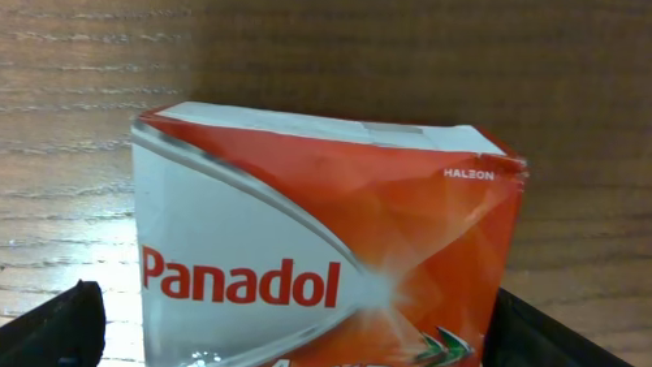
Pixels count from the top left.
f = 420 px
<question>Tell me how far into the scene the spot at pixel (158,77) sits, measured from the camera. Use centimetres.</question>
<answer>It's roughly 10.0 centimetres from the lens.</answer>
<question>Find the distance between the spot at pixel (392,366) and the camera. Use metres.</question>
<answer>Its depth is about 0.083 metres.</answer>
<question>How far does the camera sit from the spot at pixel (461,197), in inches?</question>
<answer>Maybe 3.0 inches.</answer>
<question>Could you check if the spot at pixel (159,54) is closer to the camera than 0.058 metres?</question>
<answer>no</answer>
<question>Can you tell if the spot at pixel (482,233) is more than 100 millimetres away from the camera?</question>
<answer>no</answer>
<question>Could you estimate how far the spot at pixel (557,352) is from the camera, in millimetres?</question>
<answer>That's 72 millimetres.</answer>
